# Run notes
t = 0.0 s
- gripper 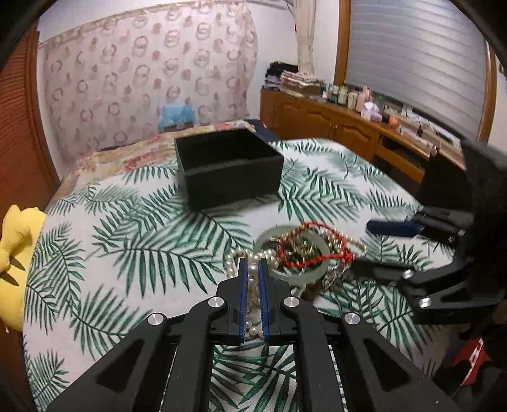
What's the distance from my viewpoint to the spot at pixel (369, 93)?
43.8 inches

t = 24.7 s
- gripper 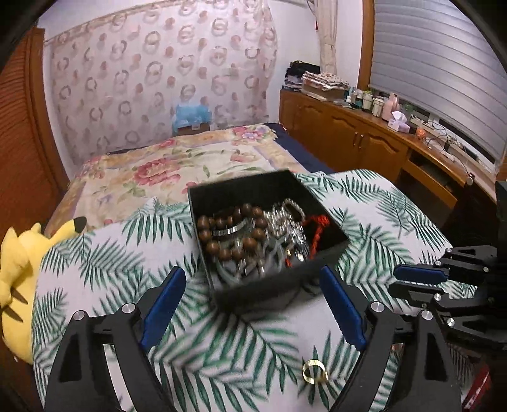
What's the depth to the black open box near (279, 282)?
6.1 inches

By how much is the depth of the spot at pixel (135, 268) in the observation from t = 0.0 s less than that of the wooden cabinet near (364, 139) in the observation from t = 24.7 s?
38.1 inches

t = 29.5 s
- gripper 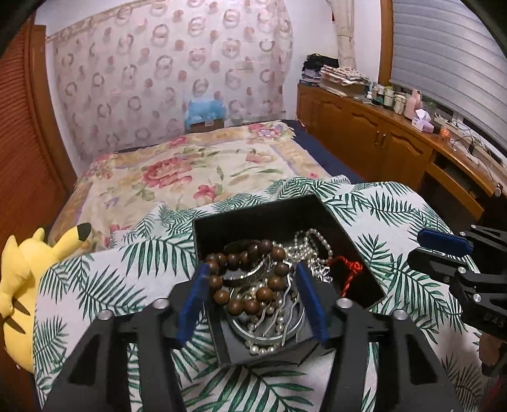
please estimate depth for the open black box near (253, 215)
7.6 inches

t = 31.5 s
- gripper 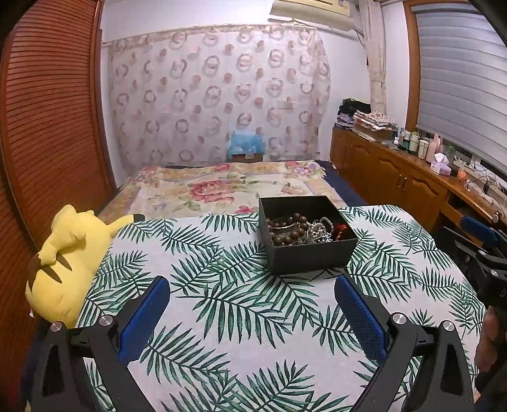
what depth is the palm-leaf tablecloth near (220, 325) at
8.4 inches

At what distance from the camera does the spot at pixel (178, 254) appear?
12.4 inches

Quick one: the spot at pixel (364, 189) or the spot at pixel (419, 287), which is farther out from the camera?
the spot at pixel (364, 189)

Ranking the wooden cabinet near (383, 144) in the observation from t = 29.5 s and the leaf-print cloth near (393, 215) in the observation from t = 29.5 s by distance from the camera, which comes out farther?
the wooden cabinet

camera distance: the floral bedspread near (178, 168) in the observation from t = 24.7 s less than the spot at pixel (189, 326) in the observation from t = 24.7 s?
nope

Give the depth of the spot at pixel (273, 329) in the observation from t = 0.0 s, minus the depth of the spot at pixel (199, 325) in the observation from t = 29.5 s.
-3.4 inches

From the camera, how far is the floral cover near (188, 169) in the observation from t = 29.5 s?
36.2 inches

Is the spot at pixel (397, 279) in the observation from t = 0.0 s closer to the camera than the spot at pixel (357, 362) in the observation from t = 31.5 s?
yep

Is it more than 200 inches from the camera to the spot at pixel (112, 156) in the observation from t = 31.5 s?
nope

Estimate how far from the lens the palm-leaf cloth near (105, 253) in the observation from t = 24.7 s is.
7.9 inches

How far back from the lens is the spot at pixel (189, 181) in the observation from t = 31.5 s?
50.8 inches

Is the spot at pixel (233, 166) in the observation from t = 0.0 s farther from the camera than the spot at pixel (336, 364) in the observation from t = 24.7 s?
yep

